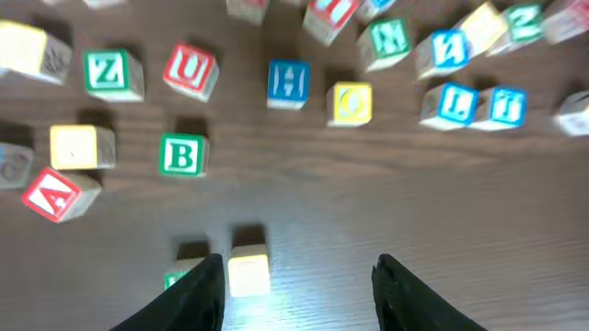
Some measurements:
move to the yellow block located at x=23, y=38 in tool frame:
189 mm left / 61 mm up / 152 mm forward.
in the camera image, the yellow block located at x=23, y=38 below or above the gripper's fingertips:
Above.
